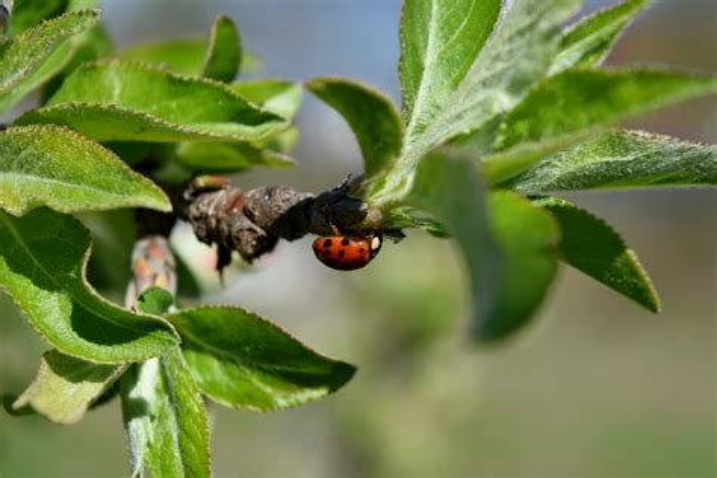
If I'm looking through this camera, how far away is the brown twig @ (271, 215)?
approx. 15.0 cm
wondering how long the brown twig @ (271, 215) is
approx. 2.3 cm
What would a ruler say the green leaf @ (153, 106) is, lengthwise?
approx. 2.8 cm
